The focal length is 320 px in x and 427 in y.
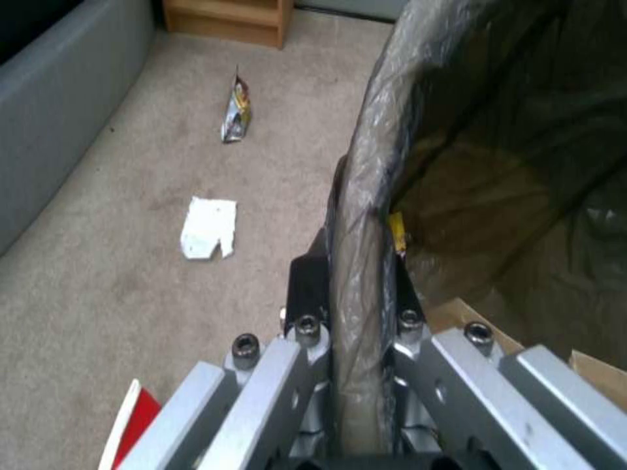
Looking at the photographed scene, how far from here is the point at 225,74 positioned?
1003mm

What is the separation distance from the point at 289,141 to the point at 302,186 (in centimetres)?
13.6

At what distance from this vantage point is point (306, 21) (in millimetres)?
1286

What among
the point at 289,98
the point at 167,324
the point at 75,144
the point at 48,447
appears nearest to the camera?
the point at 48,447

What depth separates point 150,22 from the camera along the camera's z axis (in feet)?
3.157

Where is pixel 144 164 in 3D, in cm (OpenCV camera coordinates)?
(-38.8, -12.8, 73.4)

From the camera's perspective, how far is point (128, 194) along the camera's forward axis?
0.679 meters

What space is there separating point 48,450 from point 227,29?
104.7cm

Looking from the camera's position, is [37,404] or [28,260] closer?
[37,404]

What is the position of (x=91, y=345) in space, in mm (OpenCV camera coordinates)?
(-349, 126, 501)

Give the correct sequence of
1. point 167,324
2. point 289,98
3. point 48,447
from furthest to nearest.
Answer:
point 289,98 → point 167,324 → point 48,447

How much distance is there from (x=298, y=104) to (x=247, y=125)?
0.555 ft

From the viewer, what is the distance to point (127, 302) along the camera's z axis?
54.9 cm

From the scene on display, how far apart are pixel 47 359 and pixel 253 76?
76.9 centimetres

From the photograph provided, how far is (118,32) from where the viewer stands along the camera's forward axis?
0.801 metres

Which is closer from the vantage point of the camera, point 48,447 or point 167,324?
point 48,447

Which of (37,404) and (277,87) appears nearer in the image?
(37,404)

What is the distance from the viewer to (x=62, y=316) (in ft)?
1.707

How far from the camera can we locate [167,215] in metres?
0.661

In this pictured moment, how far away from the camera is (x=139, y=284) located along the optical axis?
57.0 cm

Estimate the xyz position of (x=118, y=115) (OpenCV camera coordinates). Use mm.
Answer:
(-499, -237, 818)

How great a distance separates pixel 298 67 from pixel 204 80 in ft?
1.005

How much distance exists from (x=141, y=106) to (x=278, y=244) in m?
0.513
